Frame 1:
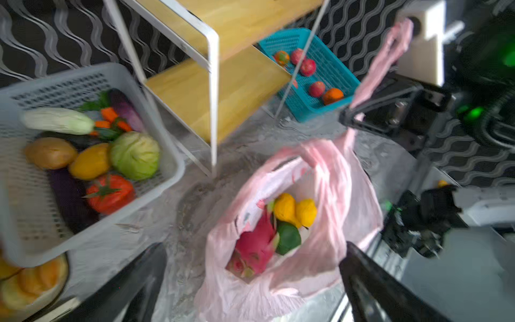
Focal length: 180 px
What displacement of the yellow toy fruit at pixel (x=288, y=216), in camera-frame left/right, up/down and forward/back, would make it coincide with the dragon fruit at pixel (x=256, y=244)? 6.6 centimetres left, 3.9 centimetres down, 3.0 centimetres back.
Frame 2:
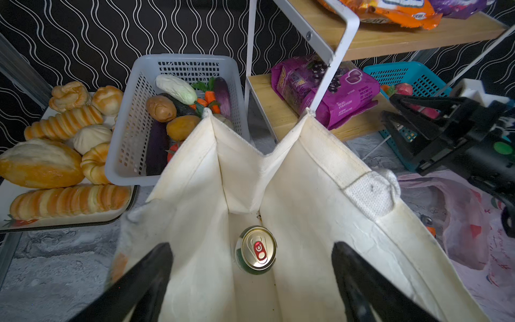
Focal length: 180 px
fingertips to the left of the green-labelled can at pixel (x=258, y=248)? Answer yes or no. Yes.
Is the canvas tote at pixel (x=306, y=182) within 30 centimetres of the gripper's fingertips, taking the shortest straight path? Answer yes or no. Yes.
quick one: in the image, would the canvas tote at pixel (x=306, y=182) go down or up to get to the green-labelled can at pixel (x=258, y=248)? Down.
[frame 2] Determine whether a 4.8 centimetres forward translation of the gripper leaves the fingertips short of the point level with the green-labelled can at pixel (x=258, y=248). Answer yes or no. Yes.
